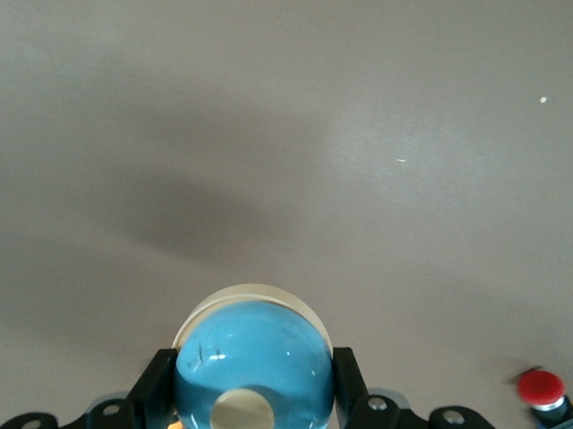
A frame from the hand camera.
Q1. Please estimate how far the red push button at 546,398 lies from the bell at 258,347. In centimetres, please. Leave out the unit.
A1. 35.8

Q2. which one closer to camera, the bell at 258,347 or the surface at 494,308?
A2. bell at 258,347

Q3. Is the red push button at 546,398 less than 20 cm from the camera? Return a boolean.
A3. false

Q4. How long would a straight line from the surface at 310,245 to the surface at 137,136 be? In centimetres, please. Leave out the unit.
A4. 18.6

